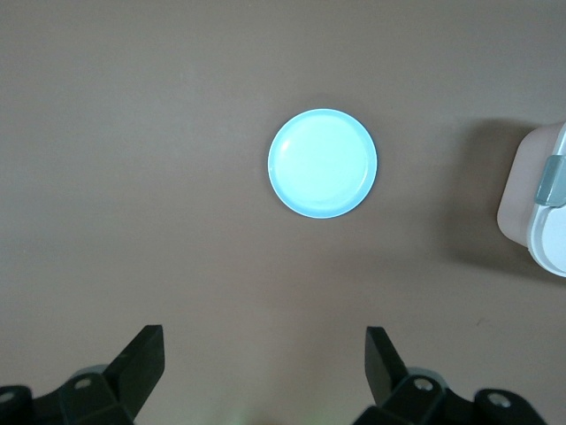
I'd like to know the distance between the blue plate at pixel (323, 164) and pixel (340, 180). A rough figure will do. 4 cm
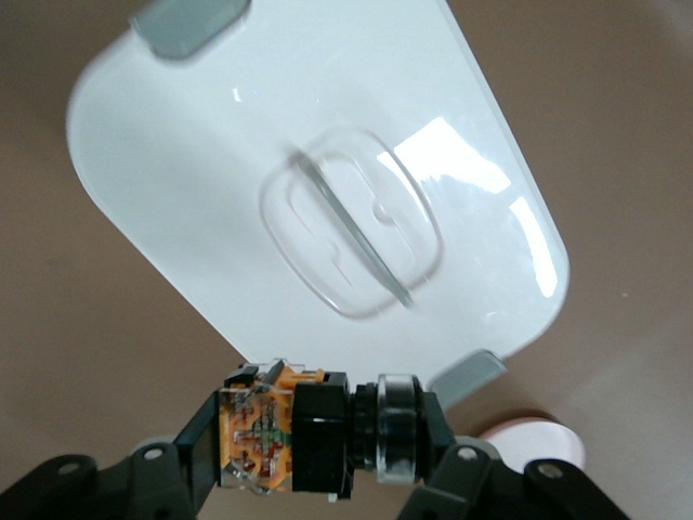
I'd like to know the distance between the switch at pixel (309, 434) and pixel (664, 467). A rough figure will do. 75 cm
